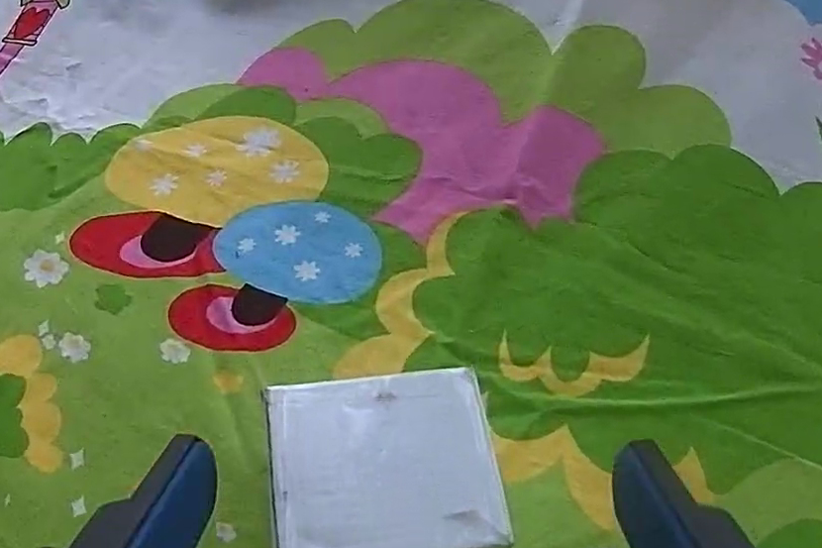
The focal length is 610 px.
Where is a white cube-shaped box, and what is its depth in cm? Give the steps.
Location: (387, 480)
Edge pixels: (271, 494), (500, 472)
Size in pixels = √((500 − 271)² + (494 − 472)²) = 230 px
Physical size ≈ 4.4 cm
Distance from the camera = focal length × physical size ÷ size in pixels = 610 × 4.4 ÷ 230 = 11.7 cm
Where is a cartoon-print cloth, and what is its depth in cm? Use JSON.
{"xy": [754, 306], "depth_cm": 16.2}
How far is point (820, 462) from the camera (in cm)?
13.6
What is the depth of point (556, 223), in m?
0.18
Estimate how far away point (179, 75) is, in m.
0.24
